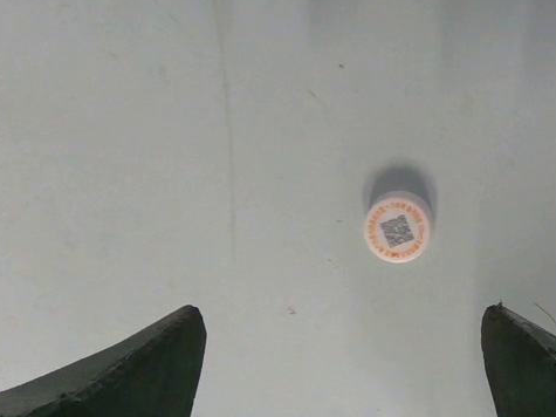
### How wide is the white cap at (399, 217) from the gripper's point of view, in cm?
~2.8 centimetres.

### i need the depth for the white cap at (399, 217)
Give it in cm.
~21.4 centimetres.

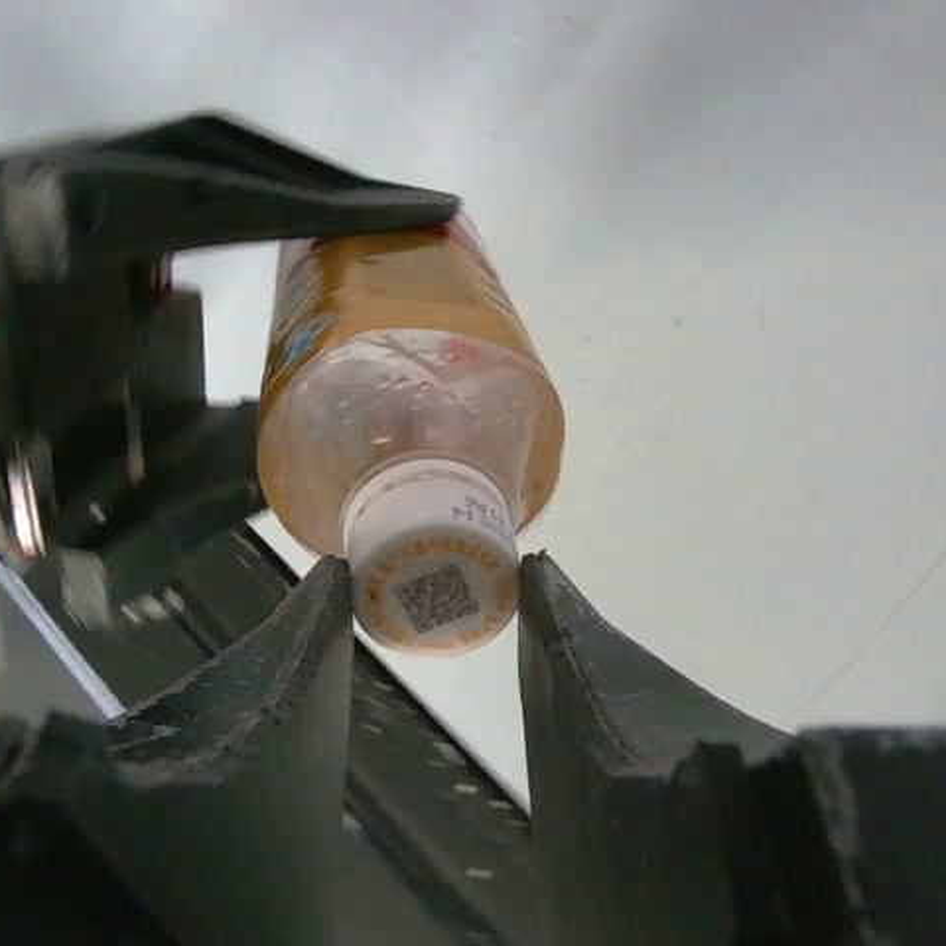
### How wide is the yellow-labelled bottle at (412, 432) from the gripper's point of view, in cm?
~6.4 centimetres.

### i need the depth for the white cap at (424, 521)
Give it in cm.
~13.9 centimetres.

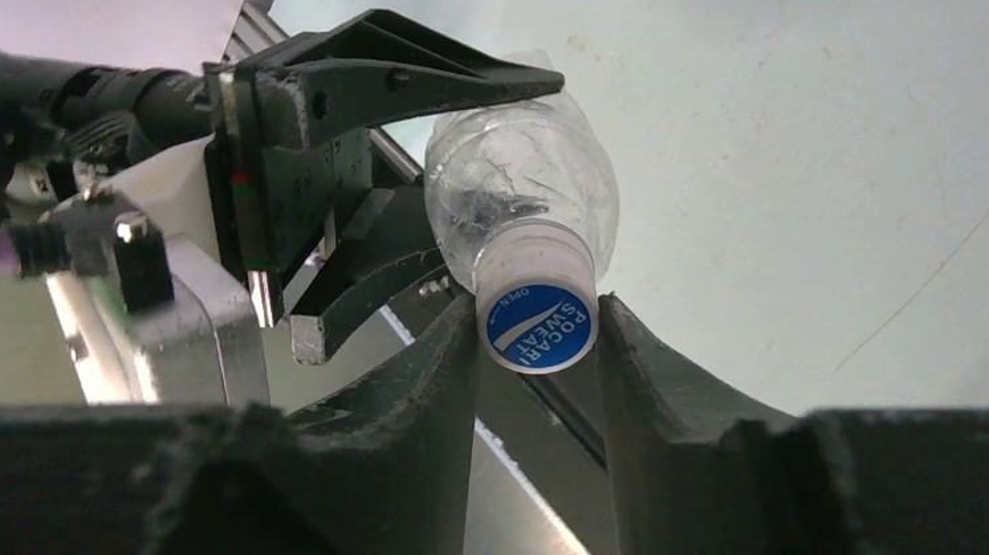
### How wide is the blue-labelled bottle at (521, 184) from the gripper's point of view, in cm?
~5.7 centimetres.

### i need the depth for the blue-labelled bottle at (521, 184)
Give it in cm.
~17.0 centimetres.

